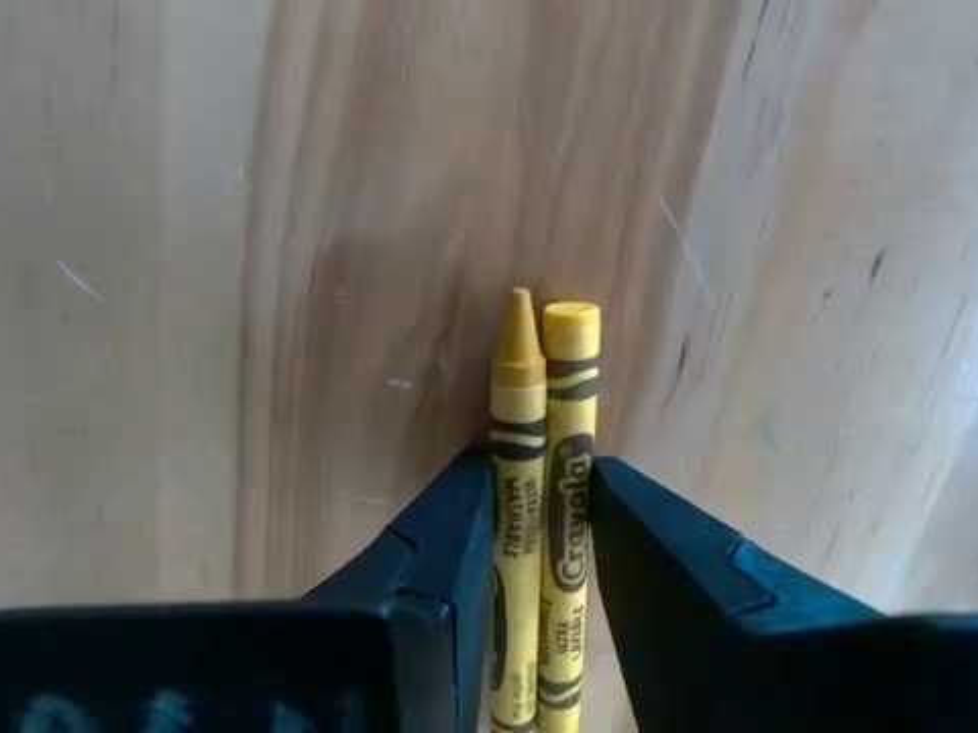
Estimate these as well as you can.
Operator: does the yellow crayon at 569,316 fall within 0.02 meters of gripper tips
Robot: No
